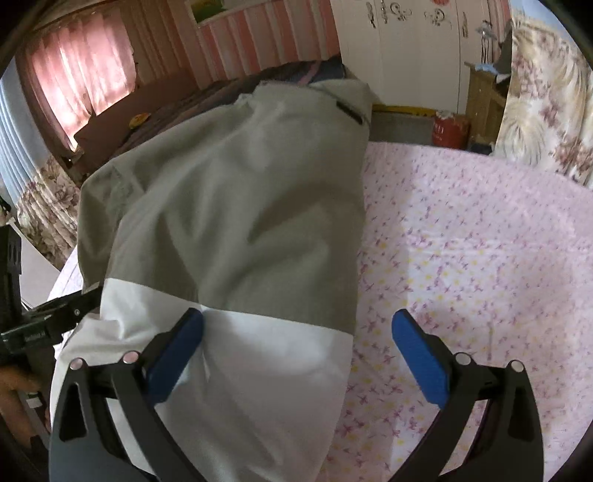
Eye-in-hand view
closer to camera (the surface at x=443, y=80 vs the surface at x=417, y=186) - the surface at x=417, y=186
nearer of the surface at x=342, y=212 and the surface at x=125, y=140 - the surface at x=342, y=212
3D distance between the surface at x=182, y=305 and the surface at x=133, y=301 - 1.2 inches
